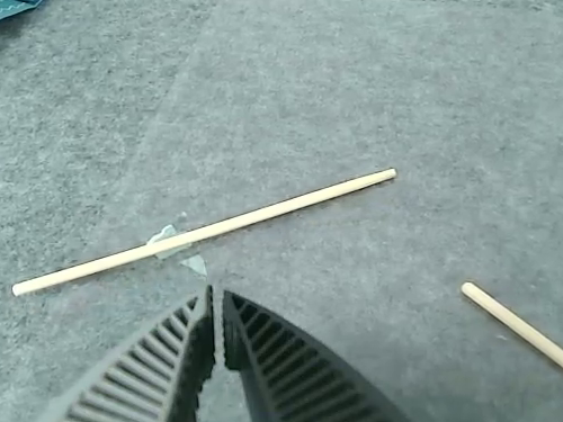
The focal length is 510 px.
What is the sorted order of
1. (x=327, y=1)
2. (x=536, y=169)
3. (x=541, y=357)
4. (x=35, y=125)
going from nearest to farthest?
(x=541, y=357) < (x=536, y=169) < (x=35, y=125) < (x=327, y=1)

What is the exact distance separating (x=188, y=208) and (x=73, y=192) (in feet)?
0.21

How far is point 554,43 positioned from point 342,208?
0.17 metres

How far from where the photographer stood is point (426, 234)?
240 millimetres

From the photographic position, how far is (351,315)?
21.9cm

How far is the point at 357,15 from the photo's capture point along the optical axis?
33.5 cm

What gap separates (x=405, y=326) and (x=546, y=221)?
0.281 ft

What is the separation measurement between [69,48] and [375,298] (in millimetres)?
259

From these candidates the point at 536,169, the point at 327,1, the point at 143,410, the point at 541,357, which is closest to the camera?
the point at 143,410

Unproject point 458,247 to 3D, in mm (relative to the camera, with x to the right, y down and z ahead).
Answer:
(80, 16, 235)

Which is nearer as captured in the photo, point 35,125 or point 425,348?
point 425,348

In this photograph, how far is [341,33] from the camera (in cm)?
32.6

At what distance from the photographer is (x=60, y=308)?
228 millimetres

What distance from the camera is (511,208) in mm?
245

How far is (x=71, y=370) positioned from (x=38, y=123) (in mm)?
158

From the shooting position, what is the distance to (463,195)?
0.25m

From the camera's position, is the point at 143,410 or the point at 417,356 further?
the point at 417,356

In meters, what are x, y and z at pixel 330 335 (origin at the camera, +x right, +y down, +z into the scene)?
(0.021, 0.053, 0.215)

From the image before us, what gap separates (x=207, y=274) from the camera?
9.22 inches

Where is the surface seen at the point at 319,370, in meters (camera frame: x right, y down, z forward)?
(0.007, 0.032, 0.101)

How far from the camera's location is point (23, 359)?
21.6cm

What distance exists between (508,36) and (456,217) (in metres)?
0.14

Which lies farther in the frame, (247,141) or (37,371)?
(247,141)
